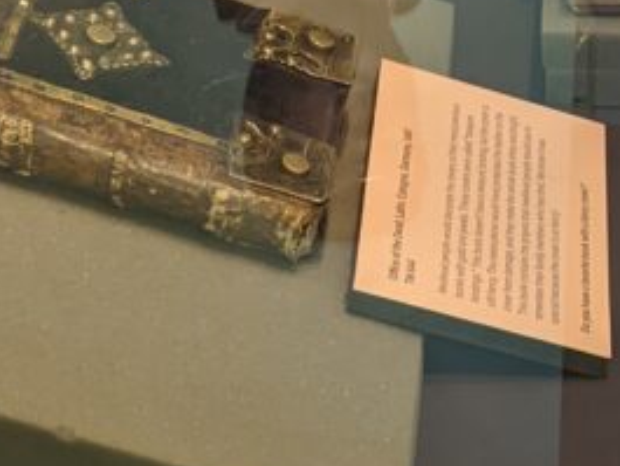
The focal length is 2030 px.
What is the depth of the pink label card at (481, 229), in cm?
134.7
